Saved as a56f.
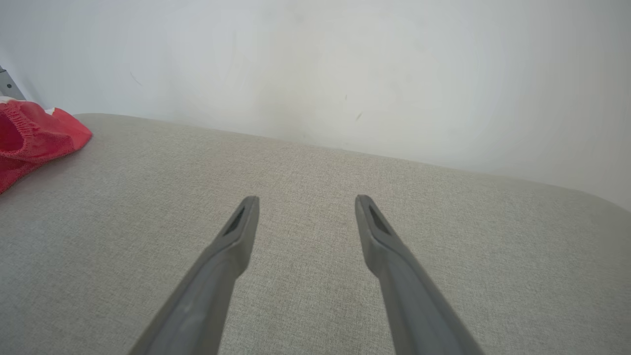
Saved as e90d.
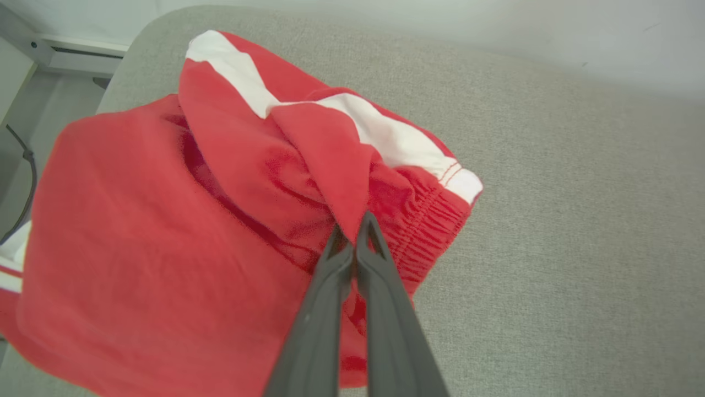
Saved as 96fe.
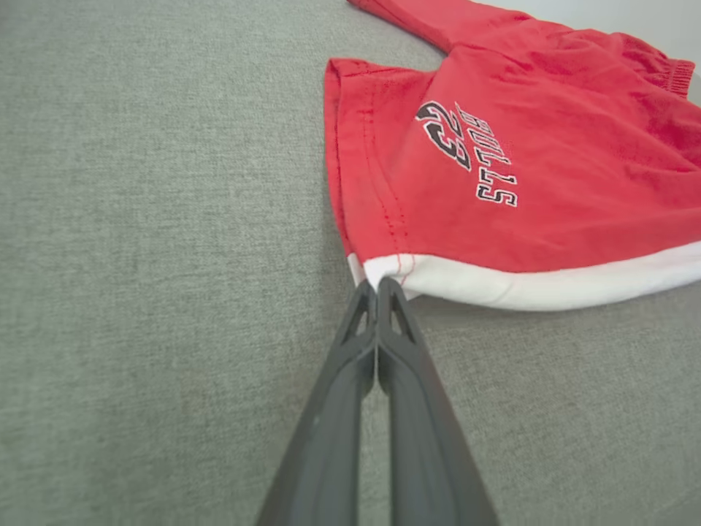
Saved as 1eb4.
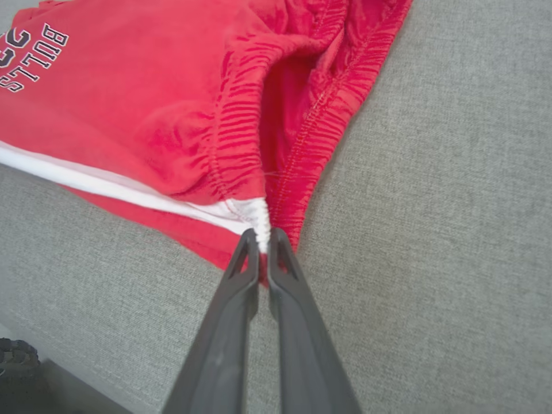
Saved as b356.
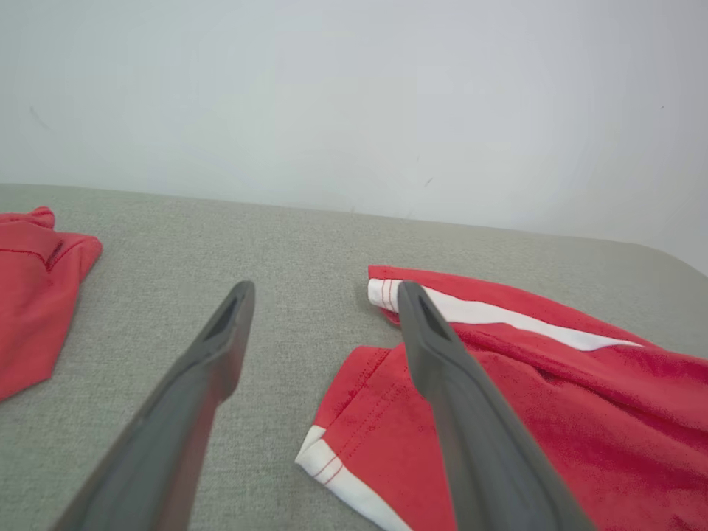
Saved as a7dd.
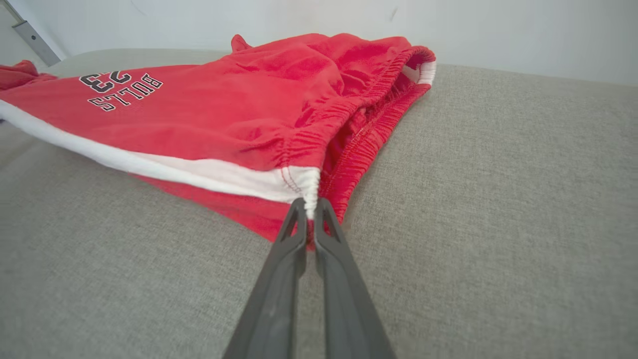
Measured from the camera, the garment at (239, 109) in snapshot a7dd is 18.9 cm away.
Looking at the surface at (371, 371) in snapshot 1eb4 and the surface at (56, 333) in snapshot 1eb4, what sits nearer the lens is the surface at (371, 371) in snapshot 1eb4.
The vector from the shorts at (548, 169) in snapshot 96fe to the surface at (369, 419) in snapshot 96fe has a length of 15.7 cm.
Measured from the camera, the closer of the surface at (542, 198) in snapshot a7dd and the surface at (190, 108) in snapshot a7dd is the surface at (542, 198) in snapshot a7dd.
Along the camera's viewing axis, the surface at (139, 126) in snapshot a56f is 41.7 cm out.
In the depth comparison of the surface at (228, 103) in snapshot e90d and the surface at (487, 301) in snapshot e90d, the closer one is the surface at (228, 103) in snapshot e90d.
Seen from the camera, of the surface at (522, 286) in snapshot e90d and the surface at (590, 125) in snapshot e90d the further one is the surface at (590, 125) in snapshot e90d.
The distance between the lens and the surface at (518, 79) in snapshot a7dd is 21.8 cm.
